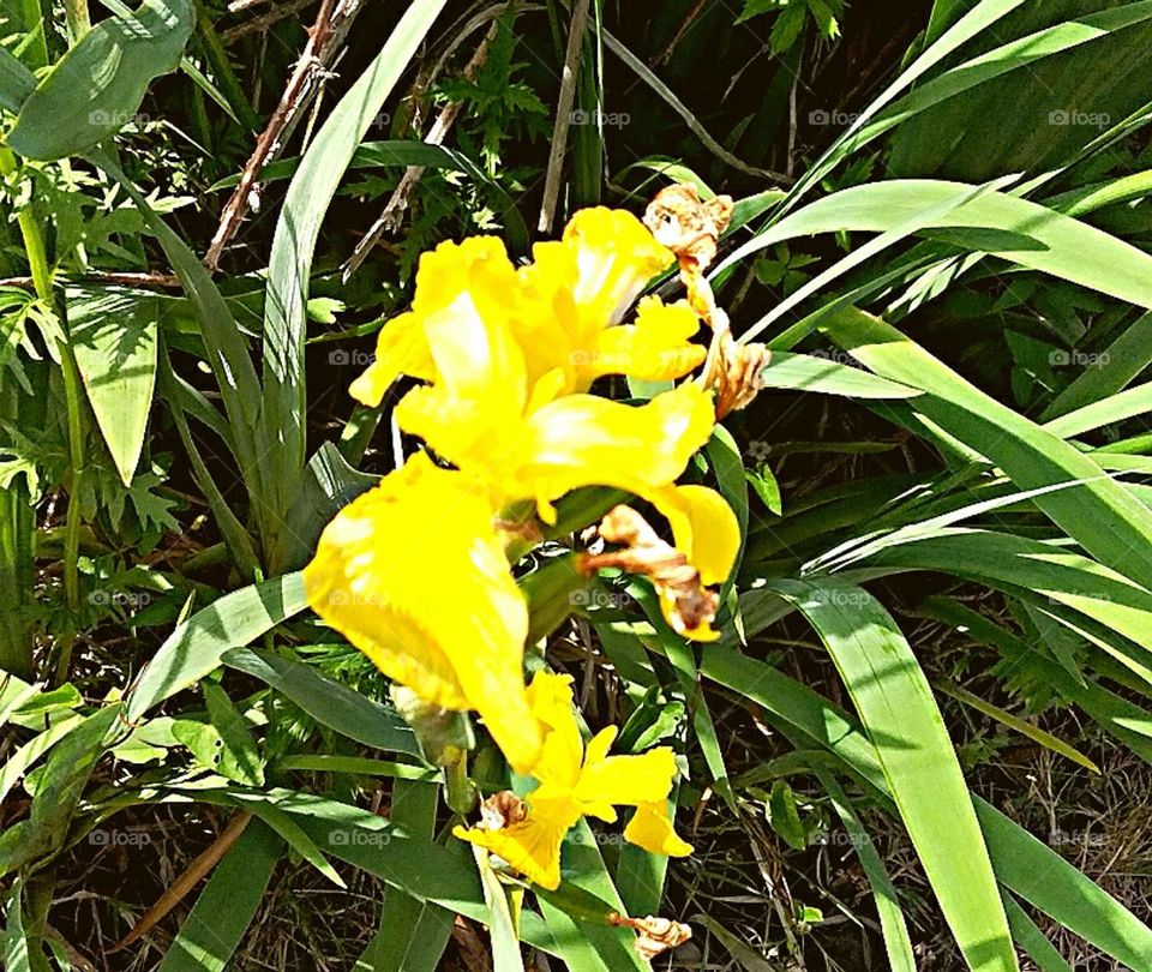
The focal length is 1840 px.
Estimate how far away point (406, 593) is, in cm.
44.9
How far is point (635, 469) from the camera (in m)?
0.47
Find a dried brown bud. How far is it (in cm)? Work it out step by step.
Pixel: (655, 568)
Edges: (603, 520), (712, 621)
Span in the image = sqrt((712 - 603)^2 + (621 - 520)^2) = 149 px
True span ≈ 4.0 cm
Distance from the camera = focal length * true span / span in the image = 1840 * 4.0 / 149 = 49.4 cm
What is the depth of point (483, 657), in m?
0.45
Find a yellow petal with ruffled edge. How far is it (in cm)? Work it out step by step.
Pixel: (431, 598)
Edges: (366, 492), (534, 763)
Span in the image = sqrt((534 - 366)^2 + (763 - 492)^2) = 319 px
True span ≈ 7.8 cm
Distance from the camera = focal length * true span / span in the image = 1840 * 7.8 / 319 = 45.0 cm
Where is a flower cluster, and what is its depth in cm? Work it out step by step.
Pixel: (511, 459)
Edges: (502, 852), (545, 243)
Span in the image = sqrt((545 - 502)^2 + (852 - 243)^2) = 611 px
True span ≈ 15.9 cm
Distance from the camera = focal length * true span / span in the image = 1840 * 15.9 / 611 = 47.9 cm
